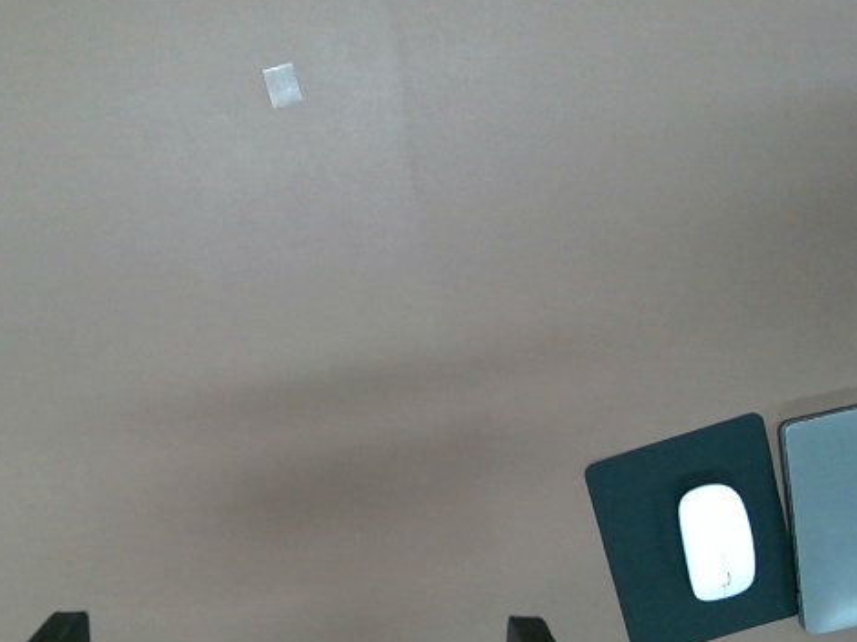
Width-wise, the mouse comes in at 58 mm.
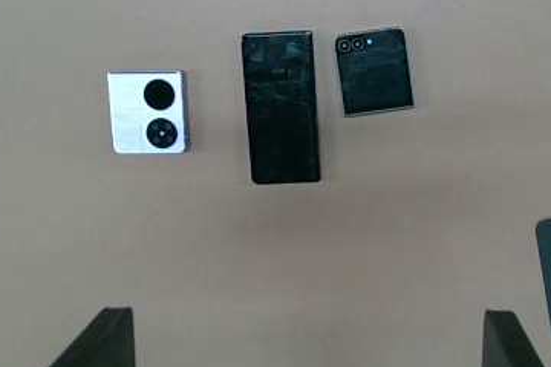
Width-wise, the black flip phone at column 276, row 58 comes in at 70 mm.
